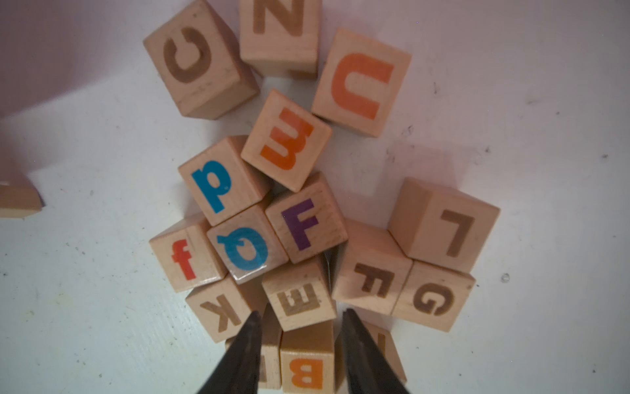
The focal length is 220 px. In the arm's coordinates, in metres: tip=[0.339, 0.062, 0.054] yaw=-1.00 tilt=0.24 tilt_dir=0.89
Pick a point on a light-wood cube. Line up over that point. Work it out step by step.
Light-wood cube: at (208, 79)
Spot straight below the gripper: (309, 299)
Gap right in the image ≈ -0.041 m
Gap up in the image ≈ 0.093 m
Image right, in the arm's axes = (cos(yaw), sin(yaw)) = (cos(-1.00), sin(-1.00)) = (0.540, -0.841)
Image up, in the arm's axes = (-sin(yaw), cos(yaw)) = (0.841, 0.540)
Move = gap right × image right + gap up × image up = -0.041 × (0.540, -0.841) + 0.093 × (0.841, 0.540) = (0.056, 0.085) m
Goal = tip + move = (0.339, 0.062) + (0.056, 0.085) = (0.395, 0.147) m
Distance to move = √(0.056² + 0.085²) = 0.102 m
Lined up before the move (within 0.02 m)? 0.102 ≥ 0.02, so no
